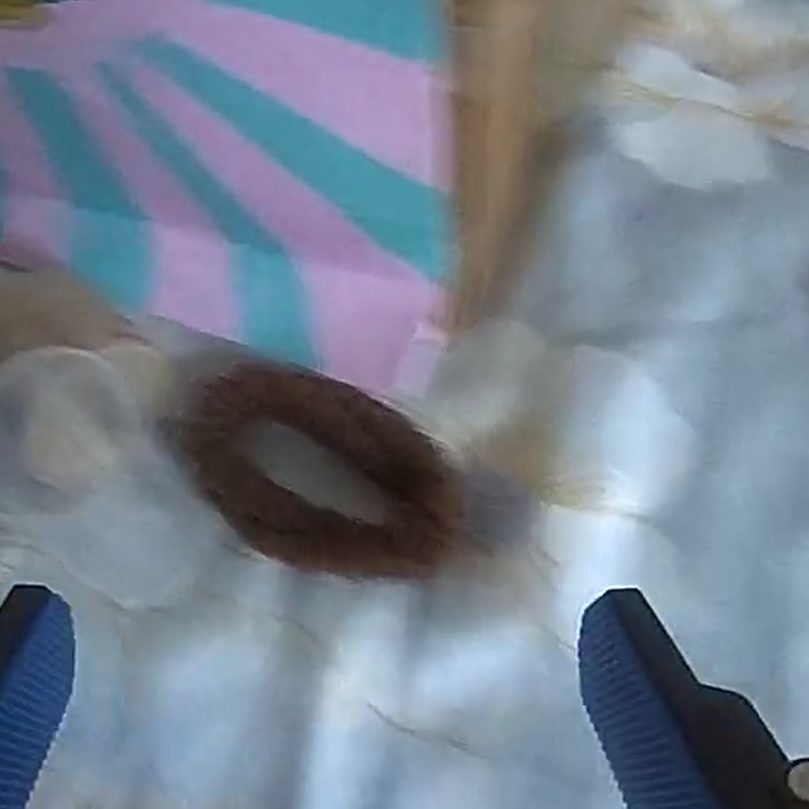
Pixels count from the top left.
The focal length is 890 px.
What's the physical length of the brown hair scrunchie at x=284, y=525? Roughly is fine.
5 cm
How wide is the brown hair scrunchie at x=284, y=525, so I know how far to open the claw? Roughly is fine.
3 cm
